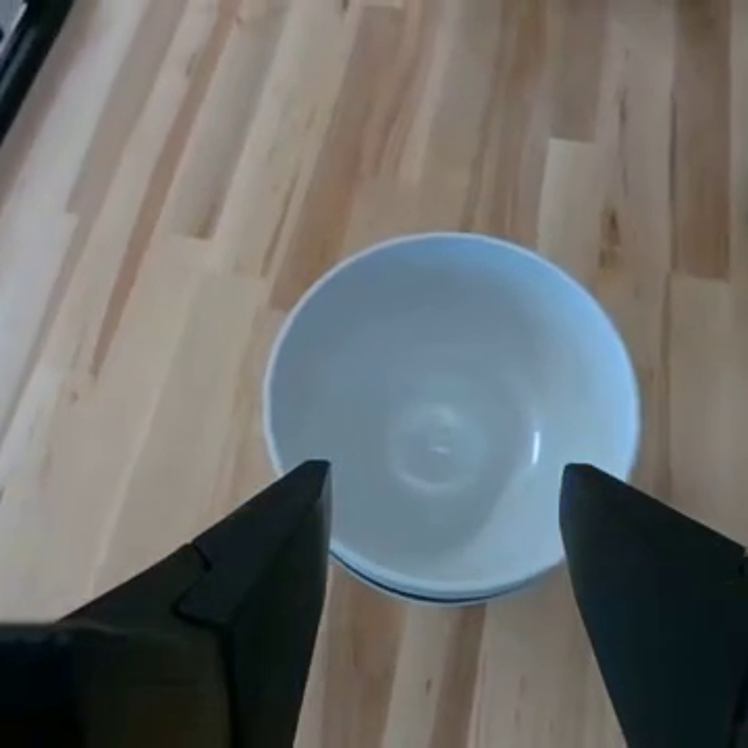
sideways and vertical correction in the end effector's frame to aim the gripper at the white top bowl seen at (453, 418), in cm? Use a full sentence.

The alignment correction needed for the white top bowl seen at (453, 418) in the end effector's frame is 1.8 centimeters right and 8.2 centimeters down.

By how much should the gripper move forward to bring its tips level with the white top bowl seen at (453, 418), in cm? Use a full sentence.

The fingertips would draw even with the white top bowl seen at (453, 418) after a forward move of 22.3 centimeters.

